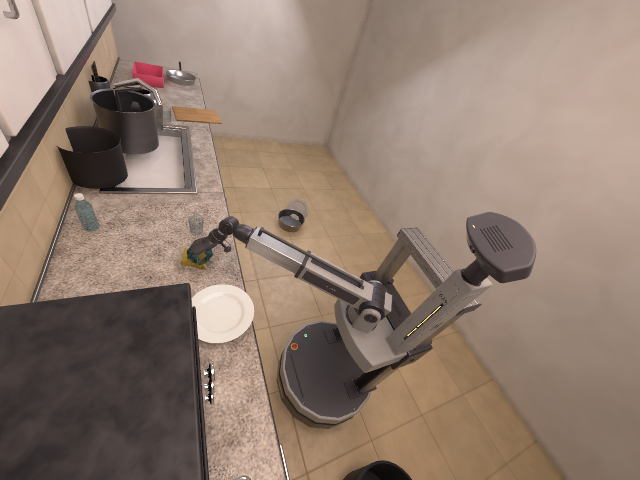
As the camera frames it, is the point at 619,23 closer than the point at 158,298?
No

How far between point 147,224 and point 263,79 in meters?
3.059

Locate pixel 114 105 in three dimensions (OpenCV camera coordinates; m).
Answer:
(-1.252, -0.819, 1.602)

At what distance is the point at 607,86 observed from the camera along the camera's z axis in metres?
1.543

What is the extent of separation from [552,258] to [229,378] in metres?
2.173

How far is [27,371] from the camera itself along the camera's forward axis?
459 millimetres

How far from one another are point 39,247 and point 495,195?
276.3 centimetres

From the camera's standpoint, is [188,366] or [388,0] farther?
[388,0]

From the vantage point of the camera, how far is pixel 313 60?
3567 mm

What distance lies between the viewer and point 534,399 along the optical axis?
199.4cm

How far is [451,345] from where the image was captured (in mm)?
2390

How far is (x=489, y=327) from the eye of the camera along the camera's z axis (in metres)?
2.263

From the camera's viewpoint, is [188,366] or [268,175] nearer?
[188,366]

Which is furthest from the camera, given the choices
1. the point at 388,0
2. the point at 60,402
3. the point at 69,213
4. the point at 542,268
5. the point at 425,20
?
the point at 388,0

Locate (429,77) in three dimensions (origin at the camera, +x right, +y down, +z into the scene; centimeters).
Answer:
(109.5, -162.4, 262.9)

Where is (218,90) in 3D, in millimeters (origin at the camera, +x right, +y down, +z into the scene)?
(-1322, -1948, 3427)

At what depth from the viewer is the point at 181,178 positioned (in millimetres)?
1669

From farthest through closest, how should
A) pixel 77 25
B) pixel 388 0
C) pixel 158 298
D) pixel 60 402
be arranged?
1. pixel 388 0
2. pixel 77 25
3. pixel 158 298
4. pixel 60 402

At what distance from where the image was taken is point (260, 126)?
3.962 meters

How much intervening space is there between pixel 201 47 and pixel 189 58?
19.1 cm

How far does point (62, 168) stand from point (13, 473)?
51.13 inches

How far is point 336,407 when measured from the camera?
1538 mm

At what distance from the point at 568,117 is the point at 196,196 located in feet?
7.850
